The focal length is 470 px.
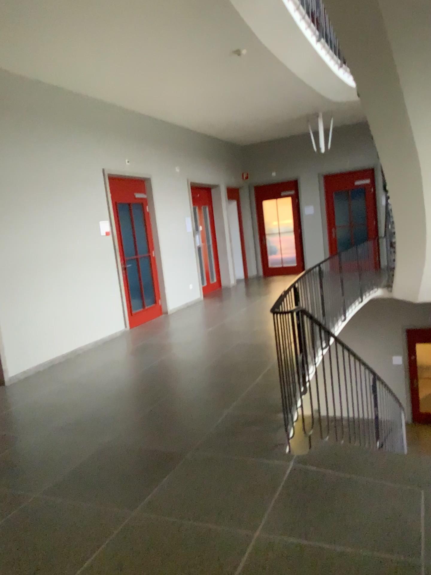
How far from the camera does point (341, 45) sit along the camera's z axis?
3576mm

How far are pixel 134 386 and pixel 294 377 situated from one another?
1.70 m

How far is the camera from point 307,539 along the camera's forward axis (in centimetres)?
212

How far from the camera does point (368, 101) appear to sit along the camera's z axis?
13.4ft

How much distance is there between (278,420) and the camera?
11.5 ft

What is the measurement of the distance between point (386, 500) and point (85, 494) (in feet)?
5.35

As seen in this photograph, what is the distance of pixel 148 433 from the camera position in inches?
136

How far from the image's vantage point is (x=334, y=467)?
8.94ft

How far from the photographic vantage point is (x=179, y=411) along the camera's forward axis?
12.6ft

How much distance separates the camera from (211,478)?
2.74 m

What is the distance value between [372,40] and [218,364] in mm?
3248

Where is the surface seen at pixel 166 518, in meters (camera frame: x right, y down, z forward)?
(-0.24, 1.20, 2.38)

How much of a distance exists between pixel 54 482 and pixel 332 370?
6.76 feet

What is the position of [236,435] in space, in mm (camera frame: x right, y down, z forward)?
(148, 1076, 3289)

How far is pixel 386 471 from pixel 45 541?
182 cm

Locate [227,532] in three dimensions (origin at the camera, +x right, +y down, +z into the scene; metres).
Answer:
(0.06, 1.18, 2.23)

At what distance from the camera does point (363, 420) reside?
4.08 metres

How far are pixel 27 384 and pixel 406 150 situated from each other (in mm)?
4434
